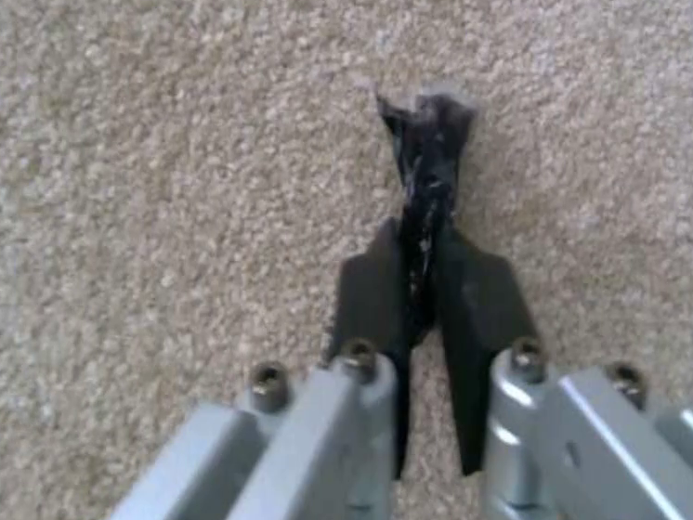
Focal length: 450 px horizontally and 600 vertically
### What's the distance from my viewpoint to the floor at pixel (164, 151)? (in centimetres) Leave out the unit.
13

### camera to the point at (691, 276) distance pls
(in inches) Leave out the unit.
5

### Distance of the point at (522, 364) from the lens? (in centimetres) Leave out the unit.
8

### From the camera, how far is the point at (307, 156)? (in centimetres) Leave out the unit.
13

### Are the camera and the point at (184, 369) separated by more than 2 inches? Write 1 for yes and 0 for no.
1

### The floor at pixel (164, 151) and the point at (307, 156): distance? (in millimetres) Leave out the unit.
40

